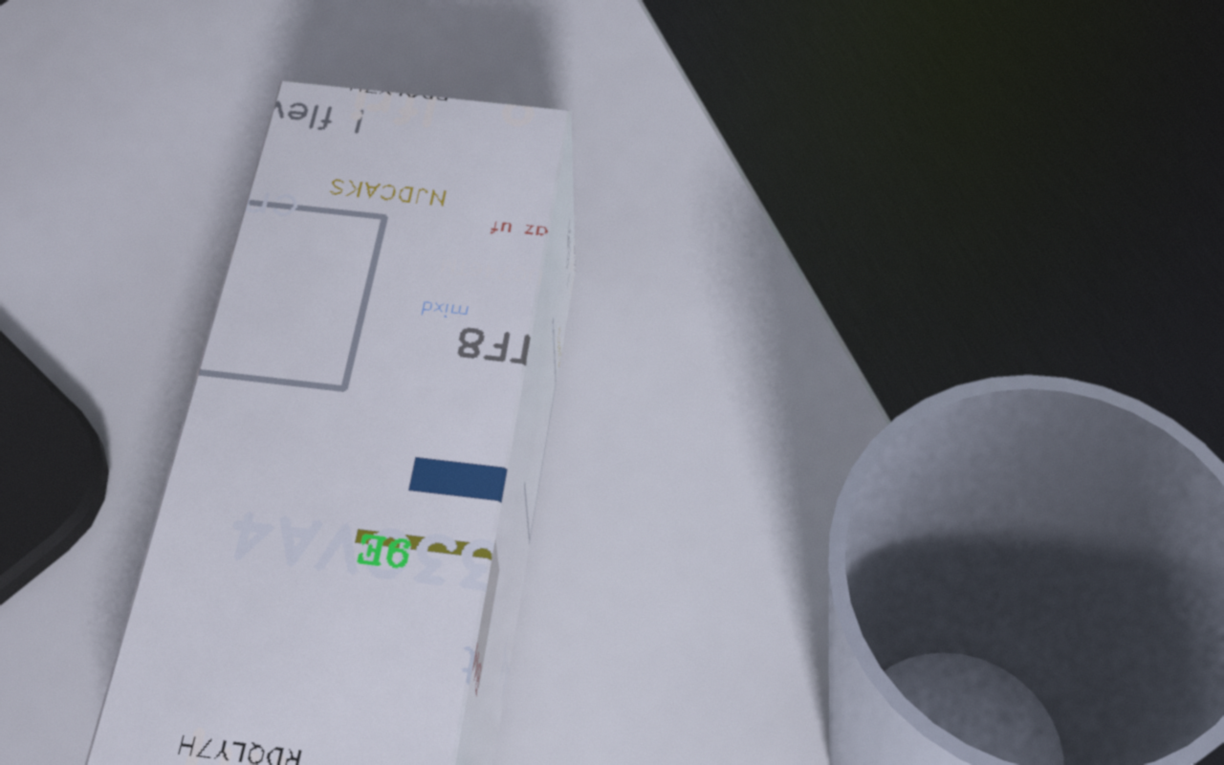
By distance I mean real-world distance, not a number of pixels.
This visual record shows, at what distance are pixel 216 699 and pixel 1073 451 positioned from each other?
17.6 cm

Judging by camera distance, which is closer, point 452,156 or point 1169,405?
point 452,156

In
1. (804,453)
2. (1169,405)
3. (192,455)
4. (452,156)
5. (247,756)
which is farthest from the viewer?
(1169,405)

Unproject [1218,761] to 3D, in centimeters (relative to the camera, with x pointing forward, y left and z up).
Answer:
(106.5, -36.7, -22.9)

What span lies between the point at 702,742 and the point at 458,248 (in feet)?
0.424

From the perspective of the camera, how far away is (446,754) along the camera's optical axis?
0.340m

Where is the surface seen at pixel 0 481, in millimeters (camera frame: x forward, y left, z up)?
(437, 152, -25)

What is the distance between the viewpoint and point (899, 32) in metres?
1.354

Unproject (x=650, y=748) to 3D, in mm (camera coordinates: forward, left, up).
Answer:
(414, -9, -86)

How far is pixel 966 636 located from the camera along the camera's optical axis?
1.360 feet

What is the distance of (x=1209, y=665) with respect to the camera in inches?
13.15

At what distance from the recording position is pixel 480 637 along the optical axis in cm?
35.8

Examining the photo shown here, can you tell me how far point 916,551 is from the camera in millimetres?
378

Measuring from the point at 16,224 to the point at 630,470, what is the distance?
18.6 centimetres

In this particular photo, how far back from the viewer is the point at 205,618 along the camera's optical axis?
1.163 ft

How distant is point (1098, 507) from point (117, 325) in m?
0.261

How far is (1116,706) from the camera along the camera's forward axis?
0.380 m

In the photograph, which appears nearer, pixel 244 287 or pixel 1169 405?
pixel 244 287

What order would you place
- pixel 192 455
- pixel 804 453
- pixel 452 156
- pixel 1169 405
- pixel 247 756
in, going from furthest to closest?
pixel 1169 405 > pixel 804 453 > pixel 452 156 > pixel 192 455 > pixel 247 756

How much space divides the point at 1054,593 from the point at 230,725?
0.178 m

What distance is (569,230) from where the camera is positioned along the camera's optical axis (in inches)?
17.73

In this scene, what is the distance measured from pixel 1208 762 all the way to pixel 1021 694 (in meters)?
0.717

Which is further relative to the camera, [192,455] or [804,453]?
[804,453]
